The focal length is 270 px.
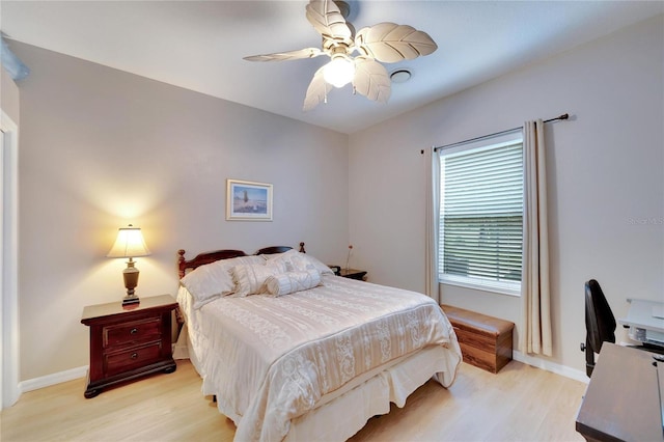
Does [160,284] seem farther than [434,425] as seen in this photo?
Yes

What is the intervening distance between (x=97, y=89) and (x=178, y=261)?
175 cm

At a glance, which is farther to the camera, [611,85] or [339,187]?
[339,187]

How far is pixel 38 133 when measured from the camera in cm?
227

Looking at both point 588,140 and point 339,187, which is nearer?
point 588,140

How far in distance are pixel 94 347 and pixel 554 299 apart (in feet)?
12.7

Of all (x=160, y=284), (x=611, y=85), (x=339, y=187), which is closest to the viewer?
(x=611, y=85)

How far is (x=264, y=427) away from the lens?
4.23 feet

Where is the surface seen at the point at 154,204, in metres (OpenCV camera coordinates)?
(-1.80, -0.16, 2.78)

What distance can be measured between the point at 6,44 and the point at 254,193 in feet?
7.50

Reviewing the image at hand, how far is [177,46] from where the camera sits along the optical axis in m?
2.27

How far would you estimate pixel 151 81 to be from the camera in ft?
9.11

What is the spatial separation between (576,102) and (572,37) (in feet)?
1.65

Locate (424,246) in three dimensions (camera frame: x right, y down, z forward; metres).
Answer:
(1.15, 0.32, 3.40)

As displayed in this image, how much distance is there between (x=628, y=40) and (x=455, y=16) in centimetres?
141

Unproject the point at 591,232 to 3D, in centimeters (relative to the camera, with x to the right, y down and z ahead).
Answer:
(214, 10, 226)

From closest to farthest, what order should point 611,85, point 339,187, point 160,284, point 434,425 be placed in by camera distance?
point 434,425 → point 611,85 → point 160,284 → point 339,187

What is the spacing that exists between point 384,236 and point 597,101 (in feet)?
8.22

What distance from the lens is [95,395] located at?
2.12 meters

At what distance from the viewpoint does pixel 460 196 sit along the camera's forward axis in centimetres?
316

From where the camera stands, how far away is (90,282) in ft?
8.11

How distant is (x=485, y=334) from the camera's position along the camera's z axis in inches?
98.9

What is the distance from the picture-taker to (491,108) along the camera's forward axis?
285 centimetres
